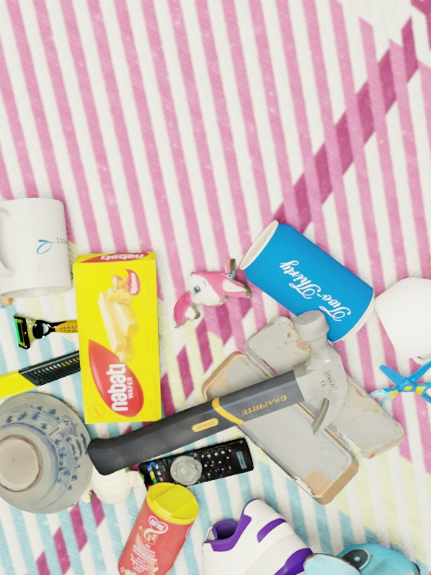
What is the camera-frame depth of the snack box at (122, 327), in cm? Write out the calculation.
Opposite edges: (113, 253), (121, 422)
True size across the line of sight ~ 19.7 cm
Apparent size = sqrt((121 - 113)**2 + (422 - 253)**2) = 169 px
Focal length ~ 730 px
Distance from the camera = focal length * true size / apparent size = 730 * 19.7 / 169 = 85.1 cm
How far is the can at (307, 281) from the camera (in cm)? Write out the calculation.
Opposite edges: (254, 240), (363, 322)
True size across the line of sight ~ 15.6 cm
Apparent size = sqrt((363 - 254)**2 + (322 - 240)**2) = 136 px
Distance from the camera = focal length * true size / apparent size = 730 * 15.6 / 136 = 83.7 cm
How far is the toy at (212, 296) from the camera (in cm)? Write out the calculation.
Opposite edges: (173, 315), (247, 283)
True size across the line of sight ~ 9.3 cm
Apparent size = sqrt((247 - 173)**2 + (315 - 283)**2) = 81 px
Distance from the camera = focal length * true size / apparent size = 730 * 9.3 / 81 = 83.8 cm
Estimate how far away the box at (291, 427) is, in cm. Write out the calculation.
Opposite edges: (232, 353), (357, 472)
True size across the line of sight ~ 20.8 cm
Apparent size = sqrt((357 - 232)**2 + (472 - 353)**2) = 173 px
Distance from the camera = focal length * true size / apparent size = 730 * 20.8 / 173 = 87.8 cm
